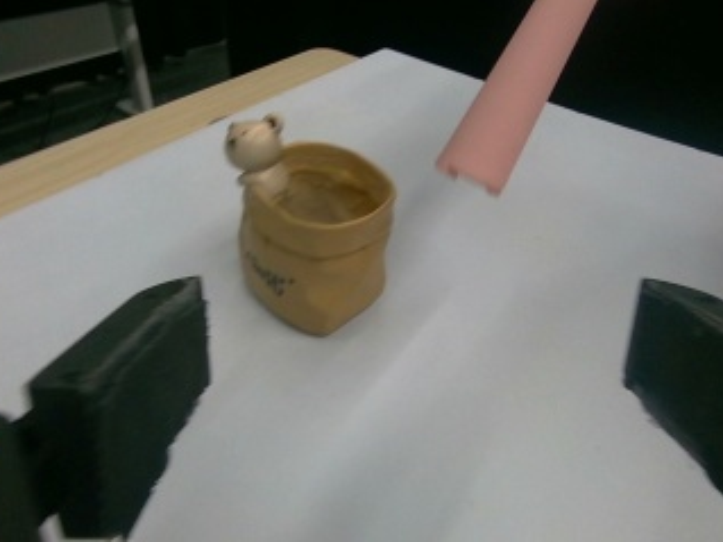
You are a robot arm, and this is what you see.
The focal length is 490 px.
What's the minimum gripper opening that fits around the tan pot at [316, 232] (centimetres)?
7.5
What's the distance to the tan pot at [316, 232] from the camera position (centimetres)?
22.1
